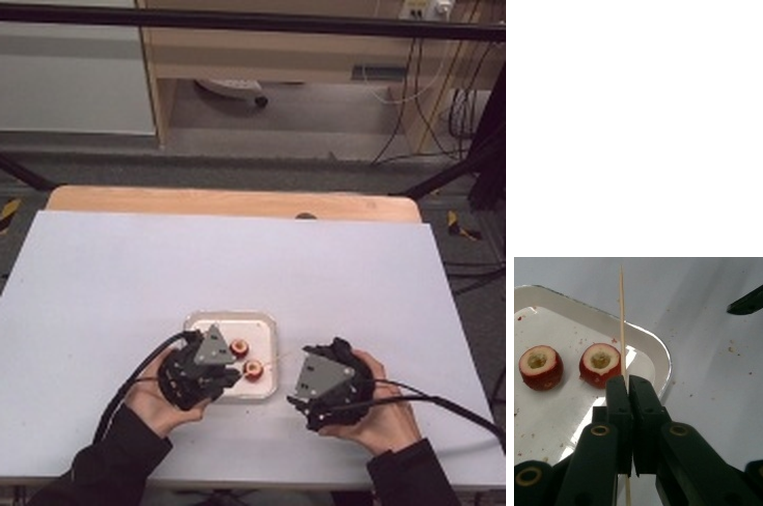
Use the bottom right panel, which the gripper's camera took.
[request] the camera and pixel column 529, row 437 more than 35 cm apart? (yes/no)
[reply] no
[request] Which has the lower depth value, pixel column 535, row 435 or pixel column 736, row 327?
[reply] pixel column 535, row 435
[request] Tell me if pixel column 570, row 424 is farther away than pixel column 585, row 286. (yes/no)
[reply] no
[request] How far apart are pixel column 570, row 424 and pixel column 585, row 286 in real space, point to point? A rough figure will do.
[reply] 13 cm
